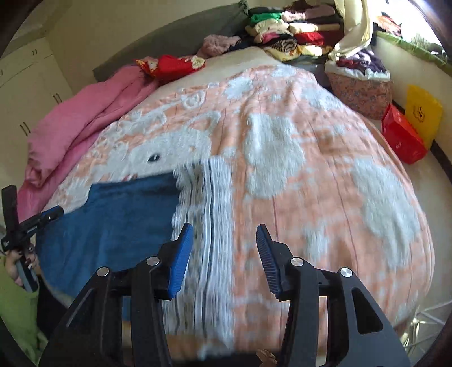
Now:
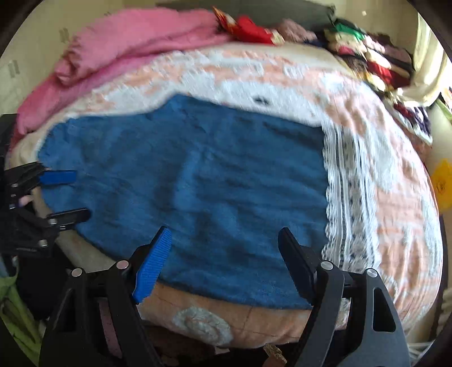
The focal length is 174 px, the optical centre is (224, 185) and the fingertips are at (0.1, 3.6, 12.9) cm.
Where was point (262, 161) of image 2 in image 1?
[136, 225]
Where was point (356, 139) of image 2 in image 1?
[207, 165]
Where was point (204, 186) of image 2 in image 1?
[108, 256]
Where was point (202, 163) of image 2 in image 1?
[107, 239]
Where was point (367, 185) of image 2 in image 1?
[218, 211]
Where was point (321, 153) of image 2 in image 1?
[179, 196]
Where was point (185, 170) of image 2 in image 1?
[100, 247]
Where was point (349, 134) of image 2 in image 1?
[199, 164]
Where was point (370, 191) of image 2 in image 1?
[225, 216]
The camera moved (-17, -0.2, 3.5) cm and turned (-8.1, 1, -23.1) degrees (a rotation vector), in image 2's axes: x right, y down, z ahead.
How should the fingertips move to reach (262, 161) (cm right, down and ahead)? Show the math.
In image 1: (136, 225)
Lens distortion: too large to triangulate
Estimated depth: about 17.3 cm
Right of the camera = (x - centre x) * depth / focal length = (262 - 224) * 17.3 / 174 = 3.8 cm
Down from the camera = (y - centre y) * depth / focal length = (161 - 185) * 17.3 / 174 = -2.4 cm
From the fingertips = (right, down, depth) - fingertips = (3.8, -2.4, 17.3) - (0.1, 3.6, 12.9) = (3.7, -6.0, 4.4) cm
If I closed now, would that point be between the fingertips? no
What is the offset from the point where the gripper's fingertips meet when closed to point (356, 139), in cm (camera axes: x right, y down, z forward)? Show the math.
In image 1: (207, 165)
Lens distortion: too large to triangulate
Estimated depth: about 16.4 cm
Right of the camera: about 16.5 cm
Down from the camera: about -5.6 cm
From the fingertips = (right, down, depth) - fingertips = (16.5, -5.6, 16.4) - (0.1, 3.6, 12.9) = (16.4, -9.2, 3.5) cm
If I closed now, would that point be between the fingertips? no
